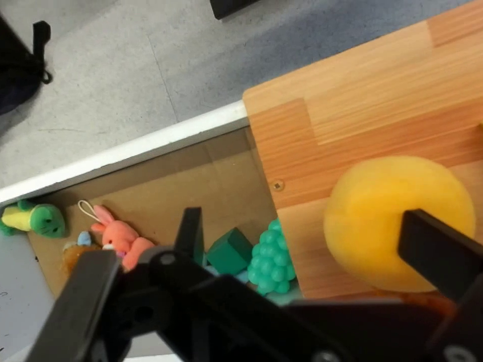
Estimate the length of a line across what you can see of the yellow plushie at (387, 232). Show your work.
Real size ~ 6.3 cm
Opposite edges: (355, 276), (438, 164)
Size in the image = sqrt((438 - 355)**2 + (276 - 164)**2) = 139 px
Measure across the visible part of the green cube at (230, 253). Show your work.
Real size ~ 3.6 cm
Opposite edges: (218, 239), (243, 269)
Size in the image = sqrt((243 - 218)**2 + (269 - 239)**2) = 39 px
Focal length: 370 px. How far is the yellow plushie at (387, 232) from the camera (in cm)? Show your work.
Distance from the camera = focal length * real size / size in the image = 370 * 6.3 / 139 = 16.8 cm
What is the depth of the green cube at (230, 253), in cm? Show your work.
Distance from the camera = focal length * real size / size in the image = 370 * 3.6 / 39 = 34.2 cm
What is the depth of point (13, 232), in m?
0.414
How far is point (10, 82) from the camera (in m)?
0.926
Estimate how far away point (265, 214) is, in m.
0.341
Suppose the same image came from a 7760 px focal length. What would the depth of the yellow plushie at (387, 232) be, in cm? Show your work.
Distance from the camera = focal length * real size / size in the image = 7760 * 6.3 / 139 = 351.7 cm
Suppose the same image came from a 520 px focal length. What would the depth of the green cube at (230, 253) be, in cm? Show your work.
Distance from the camera = focal length * real size / size in the image = 520 * 3.6 / 39 = 48.0 cm
